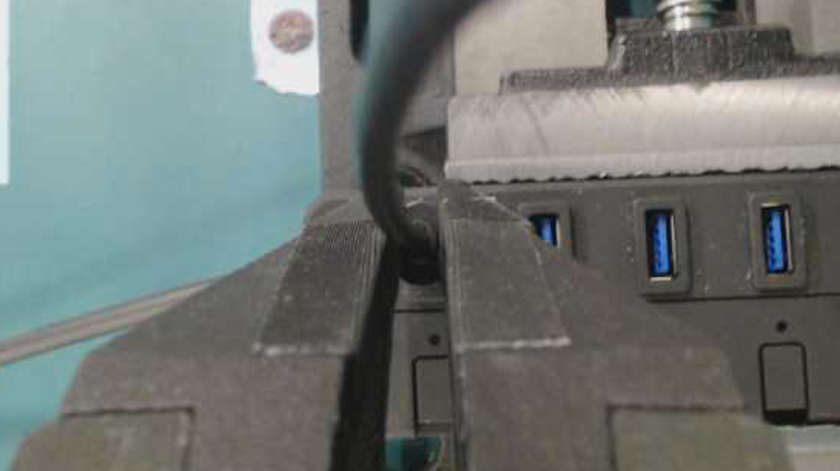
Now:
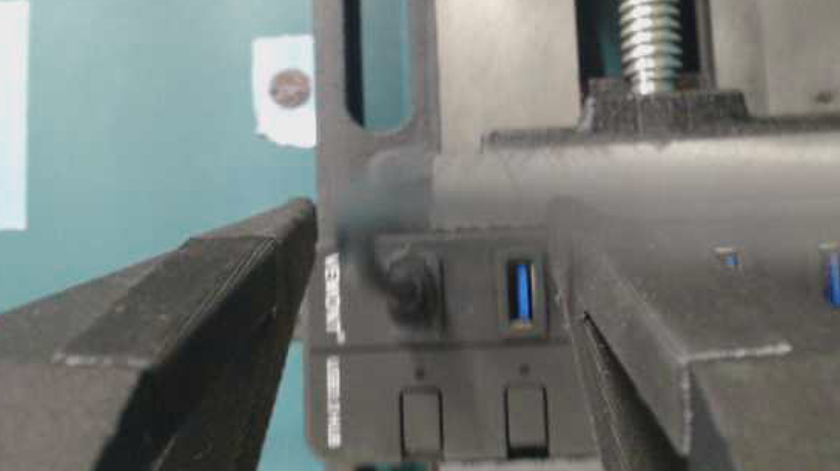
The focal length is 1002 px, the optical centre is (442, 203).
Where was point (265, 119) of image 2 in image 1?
[265, 64]
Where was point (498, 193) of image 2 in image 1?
[520, 139]
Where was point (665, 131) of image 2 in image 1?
[703, 71]
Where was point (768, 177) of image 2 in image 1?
[817, 122]
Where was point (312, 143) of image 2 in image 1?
[315, 90]
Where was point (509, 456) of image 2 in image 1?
hidden
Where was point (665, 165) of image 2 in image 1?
[704, 107]
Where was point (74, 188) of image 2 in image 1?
[61, 139]
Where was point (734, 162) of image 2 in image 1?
[780, 105]
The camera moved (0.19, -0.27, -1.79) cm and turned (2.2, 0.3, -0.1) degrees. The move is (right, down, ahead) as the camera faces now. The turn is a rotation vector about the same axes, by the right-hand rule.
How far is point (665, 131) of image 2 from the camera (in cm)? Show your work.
Match in image 1: (703, 71)
Lens distortion: small
Without the rotation = (703, 71) rotated by (-2.2, -0.3, 0.1) degrees = (696, 111)
Shift in x = 696 - 665 = 31 px
Pixels from centre = 696 - 442 = 254 px
Depth = (focal length * move right - pixels from centre * move ahead) / shift = (1002 * 0.19 - 254 * (-1.79)) / 31 = (190.38 - (-454.66)) / 31 = 645.04 / 31 = 20.8 cm
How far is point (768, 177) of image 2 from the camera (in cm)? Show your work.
Match in image 1: (817, 122)
Lens distortion: small
Without the rotation = (817, 122) rotated by (-2.2, -0.3, 0.1) degrees = (810, 161)
Shift in x = 810 - 768 = 42 px
Pixels from centre = 810 - 442 = 368 px
Depth = (focal length * move right - pixels from centre * move ahead) / shift = (1002 * 0.19 - 368 * (-1.79)) / 42 = (190.38 - (-658.72)) / 42 = 849.1 / 42 = 20.2 cm
